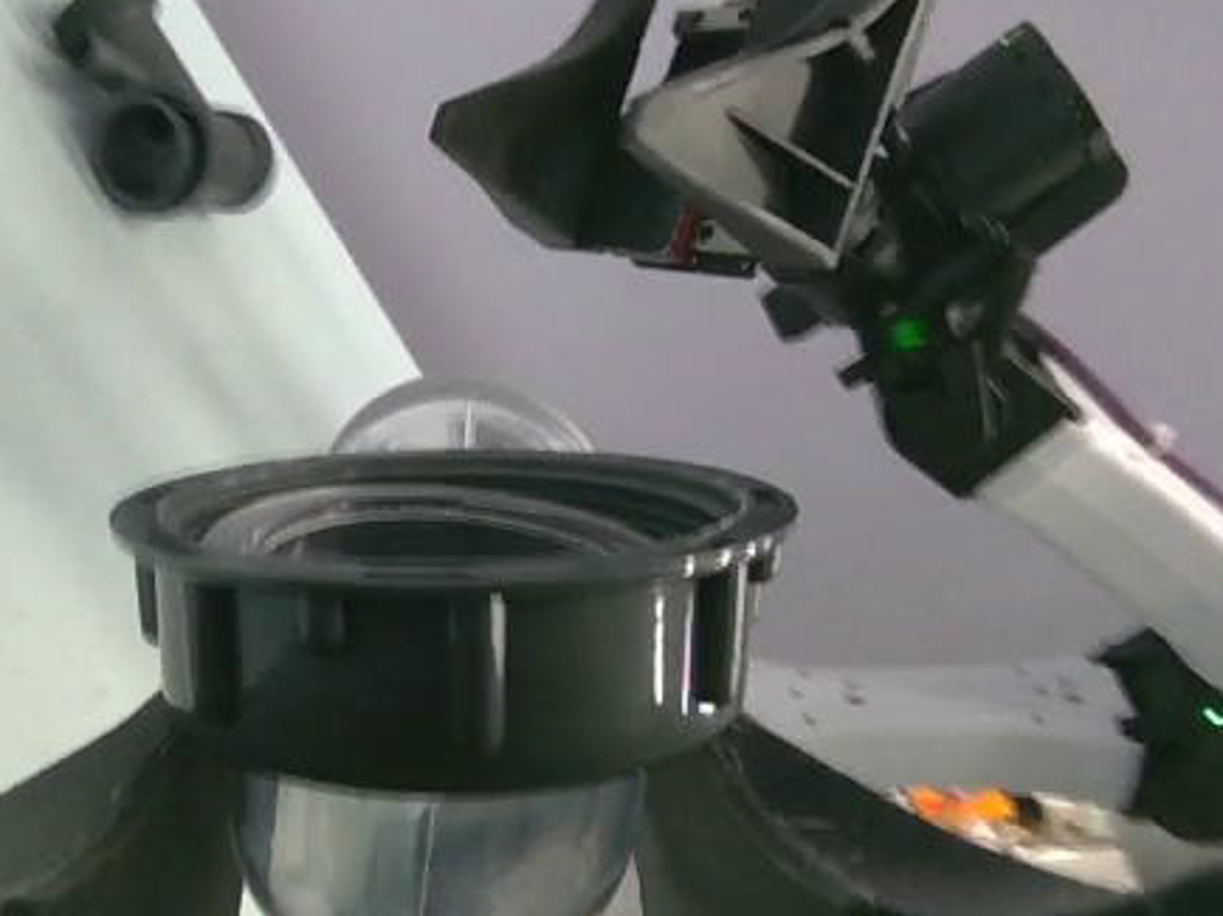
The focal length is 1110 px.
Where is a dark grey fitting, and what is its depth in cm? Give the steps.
Position in the image: (167, 156)
Edge pixels: (90, 160), (192, 79)
Size in the image = sqrt((192 - 90)^2 + (160 - 79)^2) = 130 px
Physical size ≈ 6.9 cm
Distance from the camera = focal length * physical size / size in the image = 1110 * 6.9 / 130 = 58.9 cm
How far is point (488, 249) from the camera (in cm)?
84.3
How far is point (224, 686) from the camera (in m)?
0.102
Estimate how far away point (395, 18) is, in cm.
79.5
